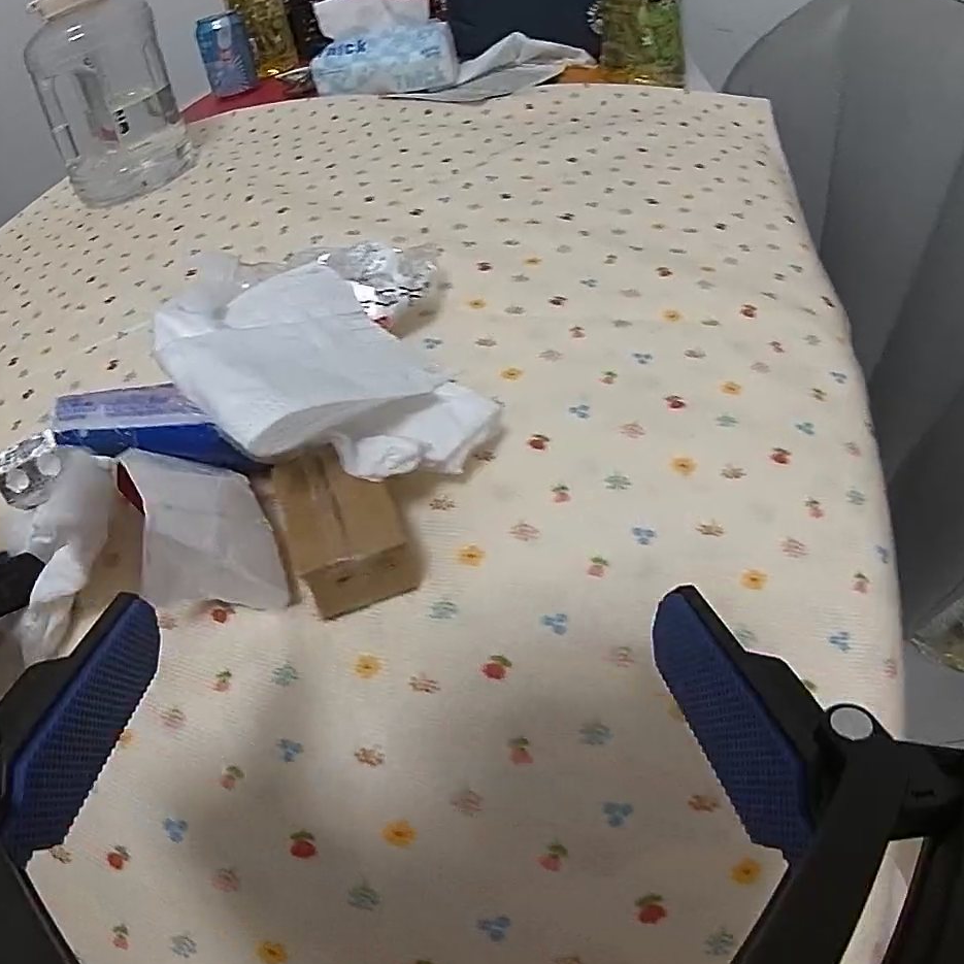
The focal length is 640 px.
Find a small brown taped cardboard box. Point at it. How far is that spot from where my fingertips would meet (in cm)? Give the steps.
Where the fingertips would meet: at (407, 588), depth ≈ 12.9 cm
Small brown taped cardboard box: at (348, 551), depth ≈ 17.2 cm
Ahead = object depth - fingertip depth = 17.2 - 12.9 = 4.3 cm
Right of the fingertips ≈ -1.6 cm
Down from the fingertips ≈ 0.1 cm
Distance = √(ahead² + right² + down²) = √(4.3² + (-1.6)² + 0.1²) = 4.6 cm
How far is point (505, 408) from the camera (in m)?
0.238
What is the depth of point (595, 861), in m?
0.121
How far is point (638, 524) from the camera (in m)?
0.191
